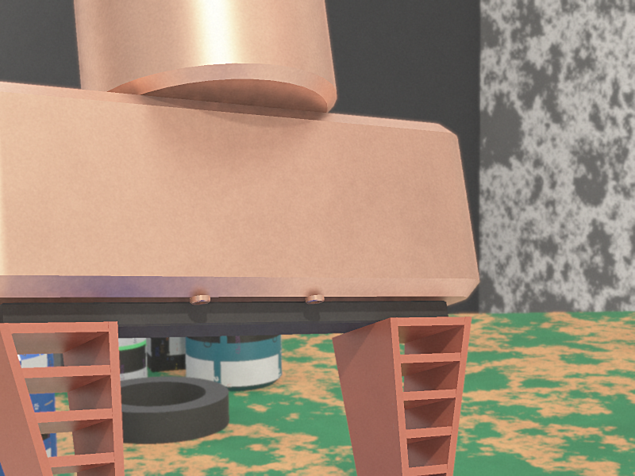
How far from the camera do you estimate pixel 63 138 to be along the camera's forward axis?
0.297m

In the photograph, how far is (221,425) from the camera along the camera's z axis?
0.963 m

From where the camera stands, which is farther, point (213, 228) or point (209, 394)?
point (209, 394)

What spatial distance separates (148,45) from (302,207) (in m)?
0.057

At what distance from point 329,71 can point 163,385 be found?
716 millimetres

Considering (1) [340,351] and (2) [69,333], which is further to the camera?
(1) [340,351]

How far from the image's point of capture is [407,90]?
15.052 ft

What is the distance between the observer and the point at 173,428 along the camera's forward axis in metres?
0.932

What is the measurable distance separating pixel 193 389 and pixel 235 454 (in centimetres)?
12.1

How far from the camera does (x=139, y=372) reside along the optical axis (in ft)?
3.480

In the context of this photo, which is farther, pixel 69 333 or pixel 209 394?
pixel 209 394

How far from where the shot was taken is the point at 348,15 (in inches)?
174.26

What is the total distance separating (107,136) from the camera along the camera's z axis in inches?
11.94

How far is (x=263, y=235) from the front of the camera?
32.1 cm

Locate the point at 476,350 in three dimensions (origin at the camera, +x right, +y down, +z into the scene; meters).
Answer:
(0.155, 0.110, 1.229)

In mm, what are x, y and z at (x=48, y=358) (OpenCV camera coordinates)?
(-183, 82, 858)

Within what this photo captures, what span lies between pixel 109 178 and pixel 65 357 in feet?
0.159

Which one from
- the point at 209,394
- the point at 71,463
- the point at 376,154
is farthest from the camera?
the point at 209,394

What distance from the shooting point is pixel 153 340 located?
114.9 cm

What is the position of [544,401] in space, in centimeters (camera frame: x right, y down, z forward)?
(18.7, 13.5, 103.9)

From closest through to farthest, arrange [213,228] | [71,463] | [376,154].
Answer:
[71,463] < [213,228] < [376,154]

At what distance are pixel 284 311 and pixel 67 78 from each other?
371.7 cm

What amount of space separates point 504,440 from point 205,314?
0.648 m
